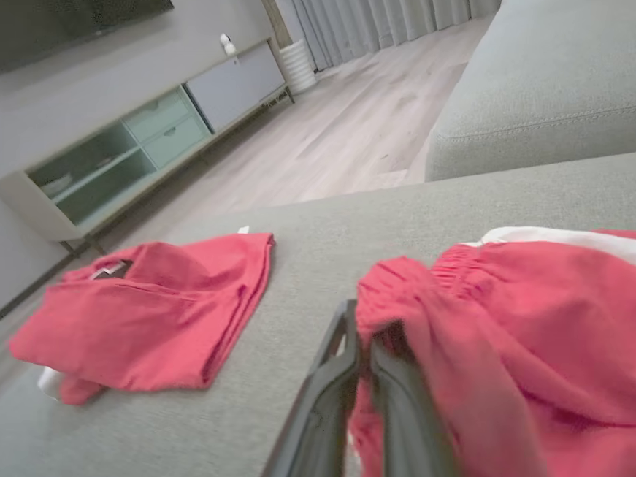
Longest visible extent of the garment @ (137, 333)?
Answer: 192 mm
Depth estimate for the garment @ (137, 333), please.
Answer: 280 mm
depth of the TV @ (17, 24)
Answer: 1586 mm
